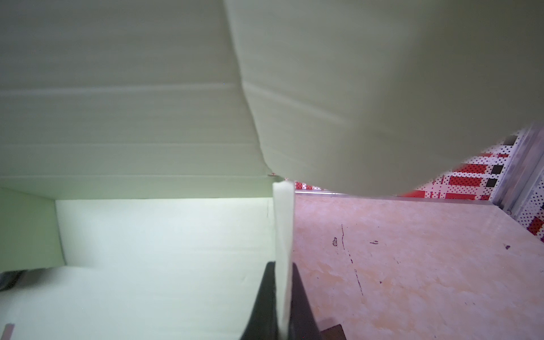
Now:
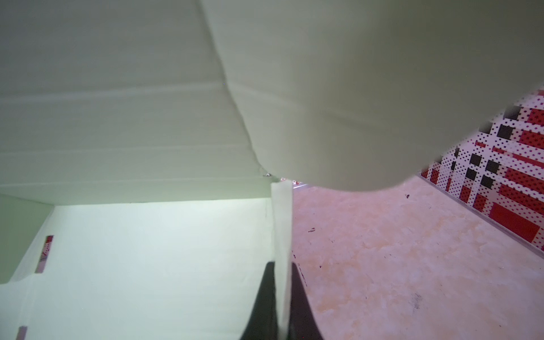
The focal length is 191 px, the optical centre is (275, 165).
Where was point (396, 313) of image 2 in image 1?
out of view
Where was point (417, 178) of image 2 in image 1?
[524, 231]
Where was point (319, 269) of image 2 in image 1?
[378, 284]
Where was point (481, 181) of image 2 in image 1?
out of view
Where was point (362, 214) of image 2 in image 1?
[439, 246]
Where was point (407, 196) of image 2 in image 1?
[507, 247]
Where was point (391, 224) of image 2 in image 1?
[479, 270]
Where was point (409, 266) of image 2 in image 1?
[501, 326]
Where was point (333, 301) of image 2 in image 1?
[392, 323]
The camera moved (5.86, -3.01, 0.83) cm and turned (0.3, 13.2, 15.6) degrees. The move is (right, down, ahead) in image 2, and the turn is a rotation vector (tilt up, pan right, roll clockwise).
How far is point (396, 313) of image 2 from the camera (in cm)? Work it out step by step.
Match in image 1: out of view, so can't triangulate
Depth ≈ 26.2 cm
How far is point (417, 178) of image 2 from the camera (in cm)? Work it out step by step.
Match in image 1: (524, 231)
Lens distortion: small
With the camera's turn undone = (524, 231) rotated by (-0.3, -13.2, -15.6) degrees = (438, 168)
Disparity in x = 438 - 417 = 21 px
Pixels from centre = 438 - 275 = 163 px
Depth = (focal length × move right - pixels from centre × move ahead) / disparity = (191 × 5.86 - 163 × 0.83) / 21 = (1119.26 - 135.29) / 21 = 983.97 / 21 = 46.9 cm
